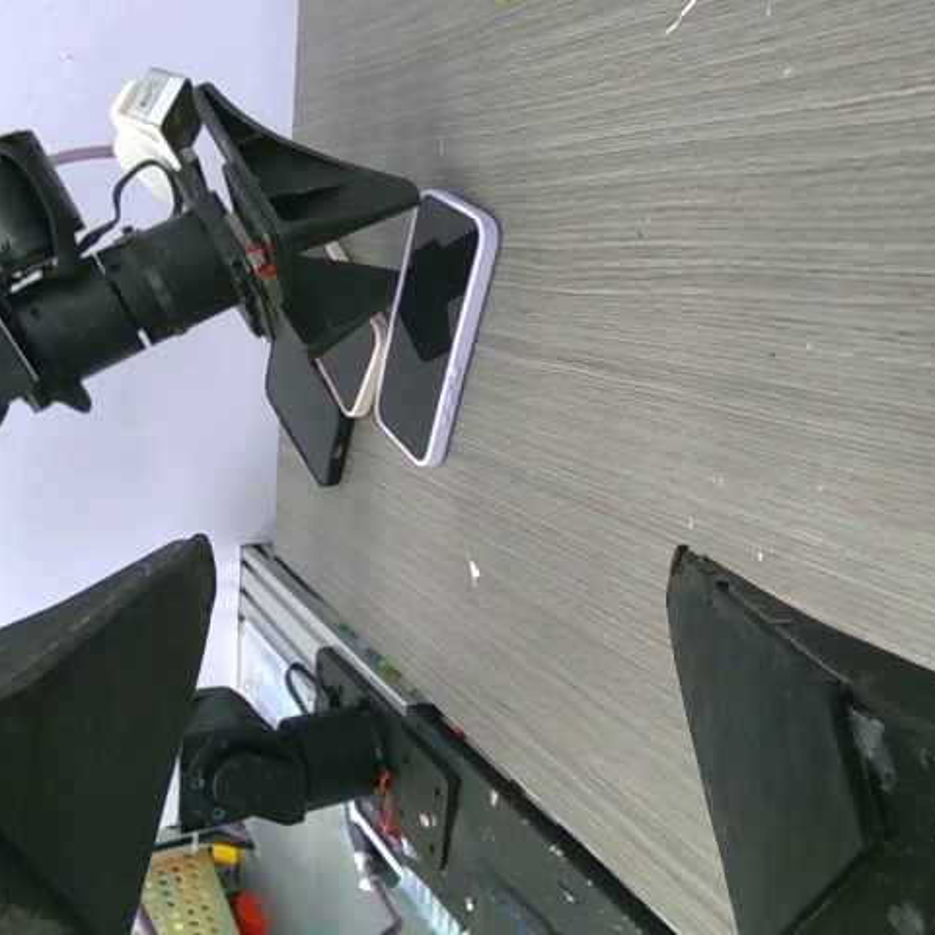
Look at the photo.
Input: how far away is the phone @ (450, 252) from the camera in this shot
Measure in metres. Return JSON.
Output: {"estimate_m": 0.464}
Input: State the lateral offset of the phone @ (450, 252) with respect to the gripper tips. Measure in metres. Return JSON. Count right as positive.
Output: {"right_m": 0.001}
